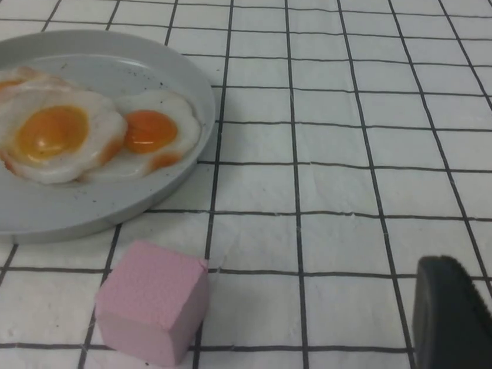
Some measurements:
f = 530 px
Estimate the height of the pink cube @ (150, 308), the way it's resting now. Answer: around 0.034 m
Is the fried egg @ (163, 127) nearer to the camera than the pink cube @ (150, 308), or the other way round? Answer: the pink cube
